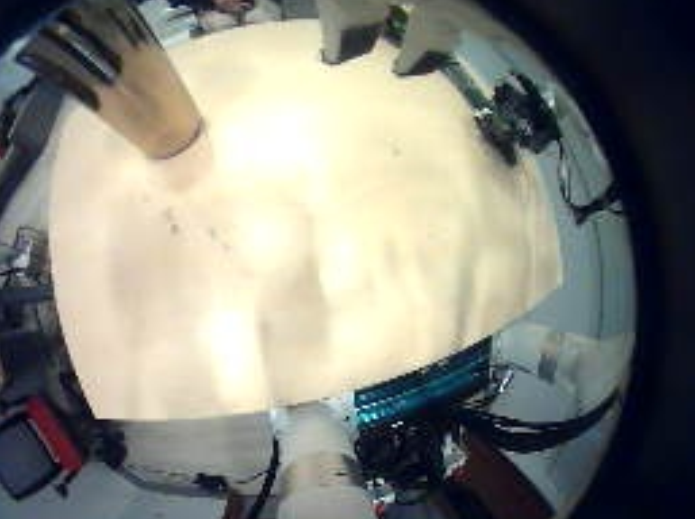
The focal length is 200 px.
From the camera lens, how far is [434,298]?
29.7cm

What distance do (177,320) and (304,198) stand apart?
229 millimetres

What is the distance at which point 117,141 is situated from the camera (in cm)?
17.5

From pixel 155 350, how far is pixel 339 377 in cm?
26.0

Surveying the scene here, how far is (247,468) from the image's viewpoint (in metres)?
0.674

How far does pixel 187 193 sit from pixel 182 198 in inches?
0.41

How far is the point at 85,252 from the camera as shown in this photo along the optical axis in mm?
138

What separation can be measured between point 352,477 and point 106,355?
1.263 feet

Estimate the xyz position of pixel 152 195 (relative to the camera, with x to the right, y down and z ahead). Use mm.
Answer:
(-250, -107, 191)

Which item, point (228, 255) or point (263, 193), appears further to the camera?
point (263, 193)

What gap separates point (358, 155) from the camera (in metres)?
0.285

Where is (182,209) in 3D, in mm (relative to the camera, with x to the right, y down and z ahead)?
(-201, -77, 203)

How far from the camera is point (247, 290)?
0.218m

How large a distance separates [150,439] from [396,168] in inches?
65.91

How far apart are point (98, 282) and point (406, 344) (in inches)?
18.48

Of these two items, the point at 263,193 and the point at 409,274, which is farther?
the point at 409,274

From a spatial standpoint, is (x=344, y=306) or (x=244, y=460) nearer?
(x=344, y=306)

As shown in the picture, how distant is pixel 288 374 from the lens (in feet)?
0.729

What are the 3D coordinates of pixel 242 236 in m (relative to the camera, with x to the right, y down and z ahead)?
(-0.123, -0.032, 0.224)

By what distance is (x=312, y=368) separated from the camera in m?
0.233

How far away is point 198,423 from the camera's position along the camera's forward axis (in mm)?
624
